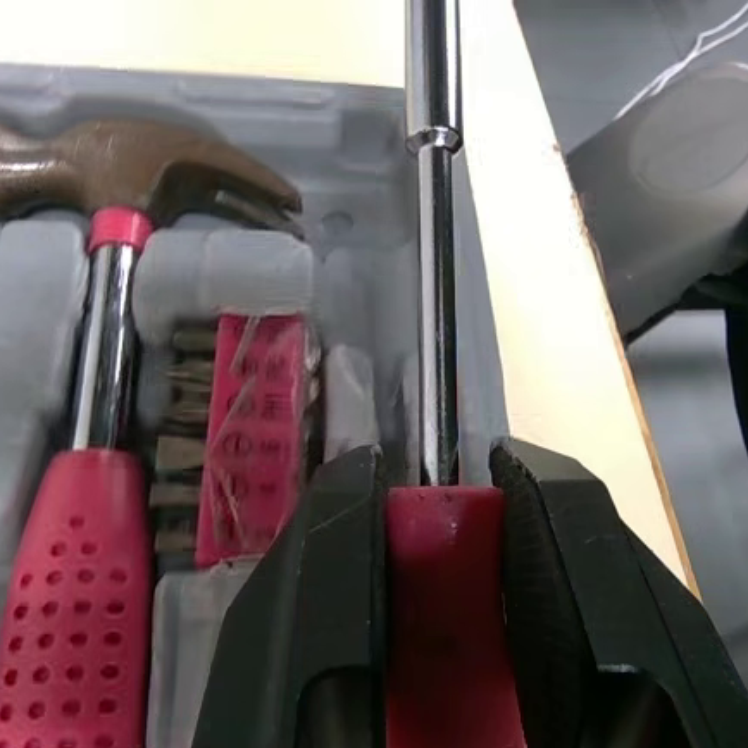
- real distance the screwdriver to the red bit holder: 1.8in.
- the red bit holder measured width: 0.6in.
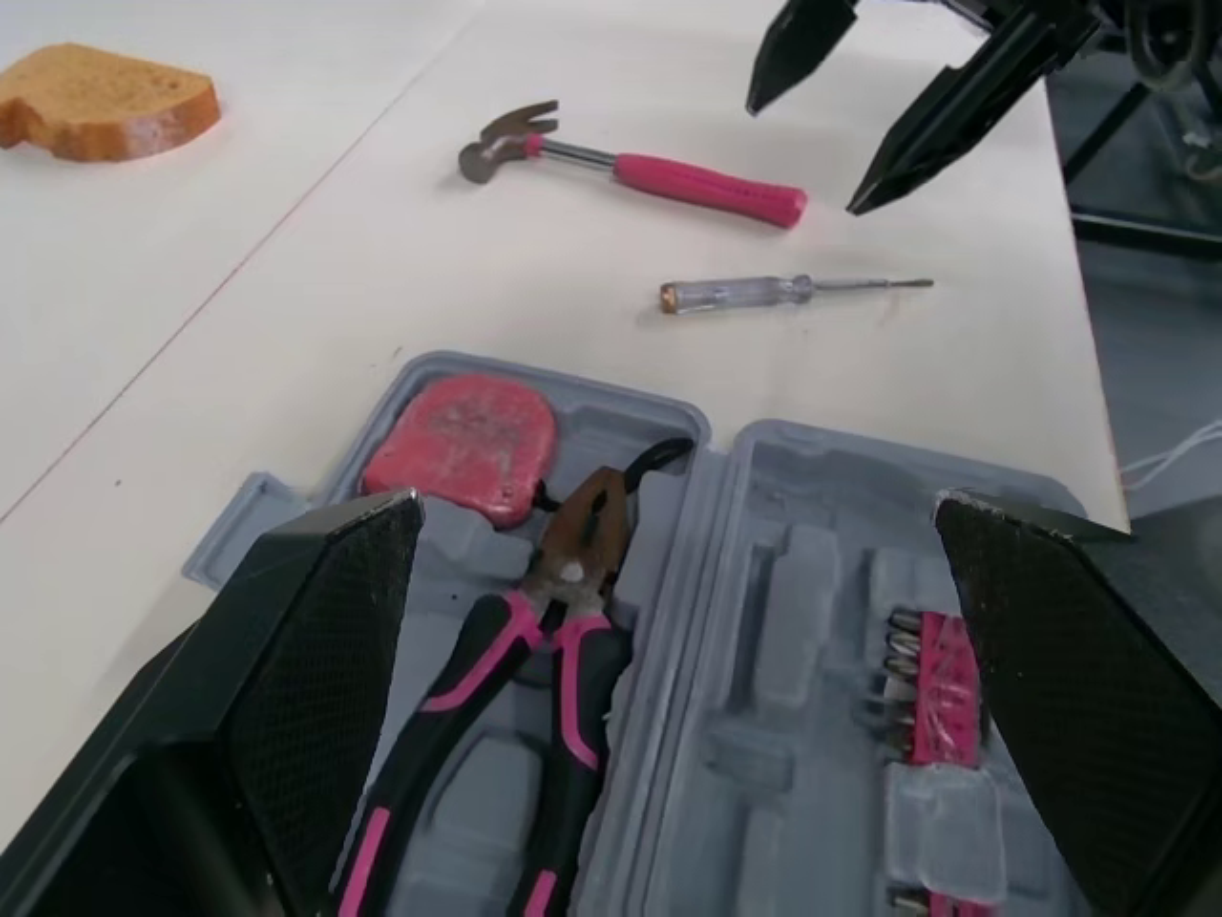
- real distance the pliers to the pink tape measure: 2.8in.
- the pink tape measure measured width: 2.3in.
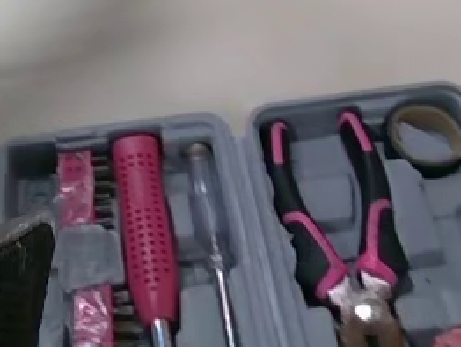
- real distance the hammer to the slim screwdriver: 1.7in.
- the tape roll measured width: 1.7in.
